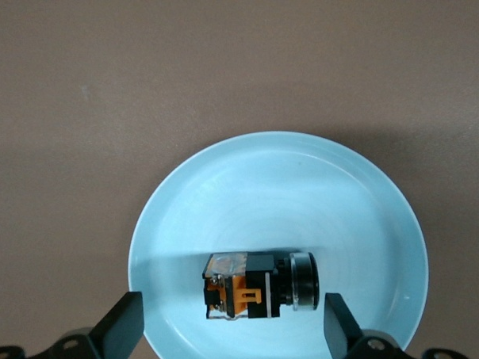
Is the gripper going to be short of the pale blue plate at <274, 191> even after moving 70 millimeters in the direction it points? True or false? False
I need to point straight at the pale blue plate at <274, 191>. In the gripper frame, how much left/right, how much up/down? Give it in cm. It's 2.4 centimeters to the right and 6.1 centimeters up in the gripper's frame.
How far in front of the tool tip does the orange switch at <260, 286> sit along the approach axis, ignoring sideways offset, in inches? 0.5 inches.
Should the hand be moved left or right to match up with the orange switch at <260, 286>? The answer is right.
